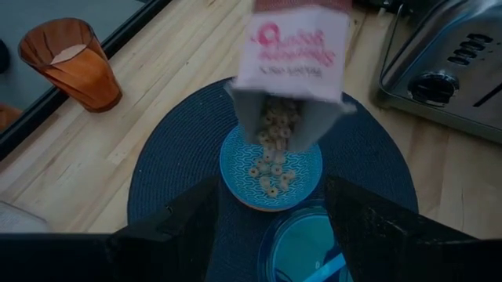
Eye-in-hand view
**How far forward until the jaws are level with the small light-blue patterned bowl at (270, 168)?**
16.9 centimeters

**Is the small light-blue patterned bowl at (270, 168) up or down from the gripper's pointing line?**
down

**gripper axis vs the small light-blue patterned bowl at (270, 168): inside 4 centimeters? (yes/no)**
no

